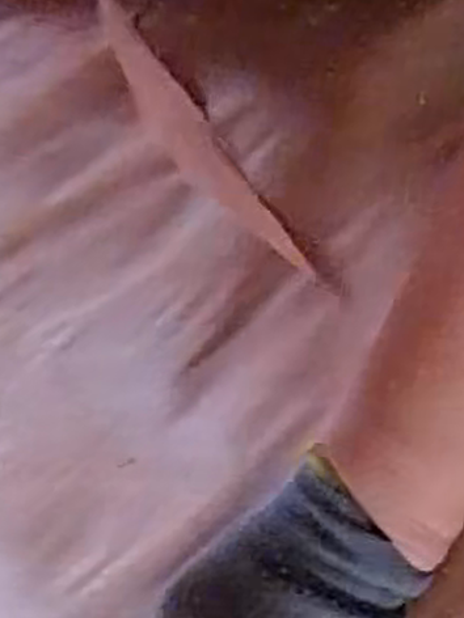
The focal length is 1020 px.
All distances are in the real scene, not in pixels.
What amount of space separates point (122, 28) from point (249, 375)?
0.553 ft

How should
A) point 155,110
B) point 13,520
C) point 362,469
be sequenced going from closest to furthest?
point 362,469 → point 13,520 → point 155,110

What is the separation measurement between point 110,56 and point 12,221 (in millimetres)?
89

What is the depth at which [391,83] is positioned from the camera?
17.90 inches

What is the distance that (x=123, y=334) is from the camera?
428 mm

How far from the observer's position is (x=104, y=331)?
0.428 meters

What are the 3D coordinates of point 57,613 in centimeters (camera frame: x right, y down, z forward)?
(-6.8, 11.8, 39.2)

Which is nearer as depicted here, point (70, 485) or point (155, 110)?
point (70, 485)

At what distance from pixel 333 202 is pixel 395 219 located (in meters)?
0.027

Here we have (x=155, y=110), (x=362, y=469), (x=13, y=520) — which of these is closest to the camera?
(x=362, y=469)

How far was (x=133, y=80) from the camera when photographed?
45.5cm

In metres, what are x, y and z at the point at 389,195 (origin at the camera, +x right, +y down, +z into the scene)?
(0.067, -0.048, 0.437)

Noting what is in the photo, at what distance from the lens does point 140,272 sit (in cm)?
43.5

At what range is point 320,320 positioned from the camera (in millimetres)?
427

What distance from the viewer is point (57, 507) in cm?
40.7

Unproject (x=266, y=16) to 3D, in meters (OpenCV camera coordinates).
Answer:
(0.016, -0.135, 0.471)

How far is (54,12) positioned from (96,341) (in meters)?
0.162

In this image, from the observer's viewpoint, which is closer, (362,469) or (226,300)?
(362,469)

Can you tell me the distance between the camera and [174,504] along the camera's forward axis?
40.6 cm

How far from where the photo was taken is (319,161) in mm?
446

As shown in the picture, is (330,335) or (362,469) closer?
(362,469)

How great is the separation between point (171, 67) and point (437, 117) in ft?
0.392

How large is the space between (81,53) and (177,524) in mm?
216
